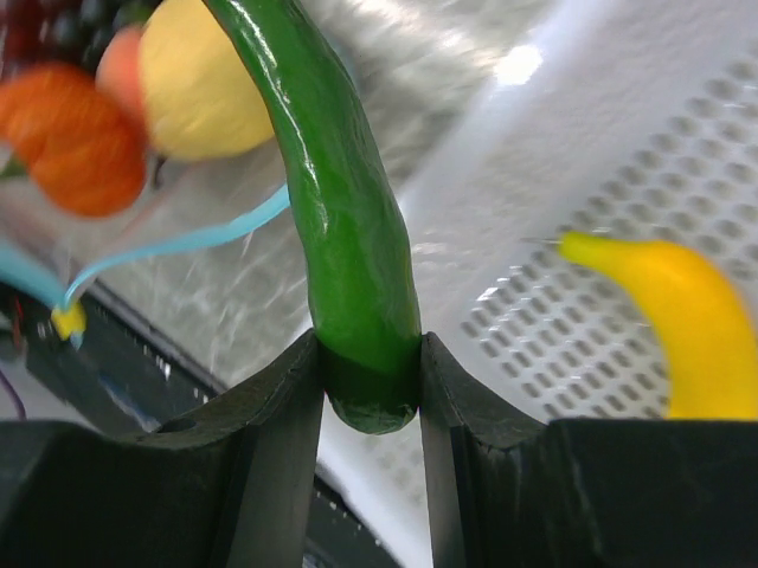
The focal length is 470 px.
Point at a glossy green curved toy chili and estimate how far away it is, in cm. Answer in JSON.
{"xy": [348, 219], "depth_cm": 11.2}
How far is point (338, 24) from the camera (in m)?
0.265
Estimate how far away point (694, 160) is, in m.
0.206
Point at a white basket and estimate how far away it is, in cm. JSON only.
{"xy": [614, 124], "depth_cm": 22.1}
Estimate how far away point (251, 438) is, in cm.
6.6
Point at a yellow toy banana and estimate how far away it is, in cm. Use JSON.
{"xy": [695, 310], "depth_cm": 19.0}
